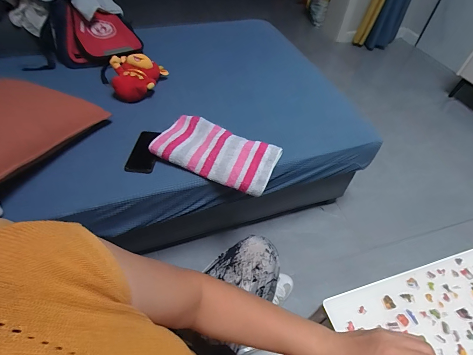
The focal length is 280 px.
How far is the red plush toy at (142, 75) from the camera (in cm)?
97.5
